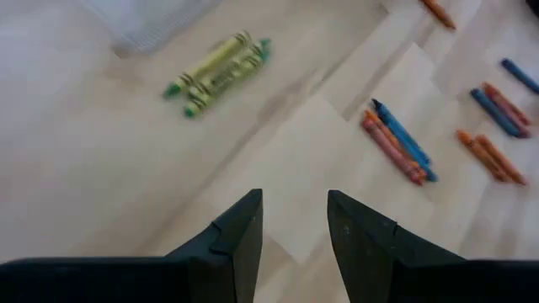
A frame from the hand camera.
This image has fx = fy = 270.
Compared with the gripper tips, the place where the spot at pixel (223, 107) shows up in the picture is higher.
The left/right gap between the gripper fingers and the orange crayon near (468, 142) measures 21.9 centimeters to the right.
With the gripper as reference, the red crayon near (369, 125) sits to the right.
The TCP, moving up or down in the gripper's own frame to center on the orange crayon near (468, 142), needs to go 4.0 centimeters down.
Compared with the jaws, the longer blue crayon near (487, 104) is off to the right.
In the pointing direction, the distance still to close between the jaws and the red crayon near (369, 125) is 16.2 centimeters.
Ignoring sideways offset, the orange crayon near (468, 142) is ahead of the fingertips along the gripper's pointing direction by 20.6 centimeters.
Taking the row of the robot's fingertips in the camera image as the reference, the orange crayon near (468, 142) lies above it.
